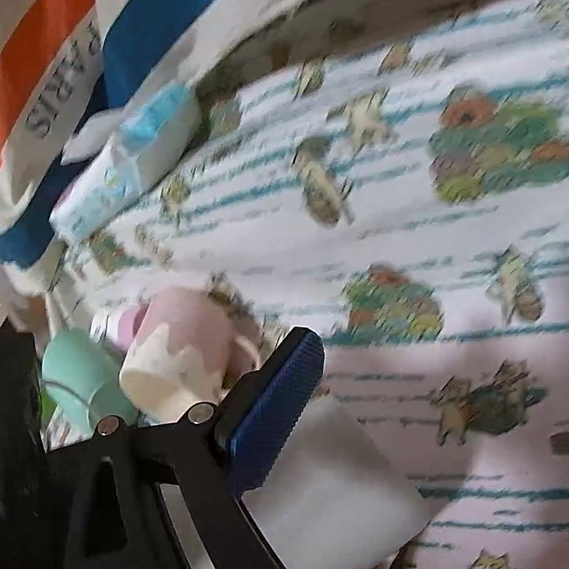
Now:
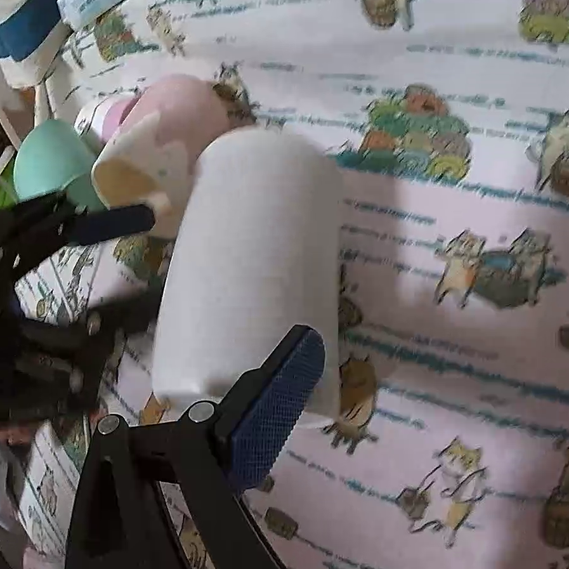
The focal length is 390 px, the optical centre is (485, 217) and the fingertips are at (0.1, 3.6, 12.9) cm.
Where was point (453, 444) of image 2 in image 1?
[481, 556]
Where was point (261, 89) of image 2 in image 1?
[250, 290]
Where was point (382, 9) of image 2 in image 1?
[324, 210]
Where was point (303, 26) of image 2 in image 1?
[268, 234]
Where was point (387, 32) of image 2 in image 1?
[336, 227]
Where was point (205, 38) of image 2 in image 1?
[190, 254]
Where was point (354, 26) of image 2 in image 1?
[308, 229]
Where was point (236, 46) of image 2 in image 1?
[217, 258]
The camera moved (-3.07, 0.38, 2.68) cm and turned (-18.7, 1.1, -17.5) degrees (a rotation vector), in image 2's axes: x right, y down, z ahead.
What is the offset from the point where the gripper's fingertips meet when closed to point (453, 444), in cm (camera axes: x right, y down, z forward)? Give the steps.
Same point in image 1: (481, 556)
Lens distortion: too large to triangulate
Depth ≈ 14.2 cm
Right of the camera ≈ -1.3 cm
Down from the camera ≈ 9.4 cm
From the fingertips = (right, down, depth) − fingertips = (-1.3, 9.4, 14.2) − (0.1, 3.6, 12.9) = (-1.4, 5.8, 1.3) cm
Would closing now pinch that exact spot? no
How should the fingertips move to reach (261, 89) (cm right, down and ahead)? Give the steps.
Same point in image 1: (250, 290)
Lens distortion: too large to triangulate
Depth ≈ 23.5 cm
Right of the camera ≈ -16.0 cm
Down from the camera ≈ -9.1 cm
From the fingertips = (right, down, depth) − fingertips = (-16.0, -9.1, 23.5) − (0.1, 3.6, 12.9) = (-16.1, -12.7, 10.6) cm
Would closing now pinch that exact spot? no
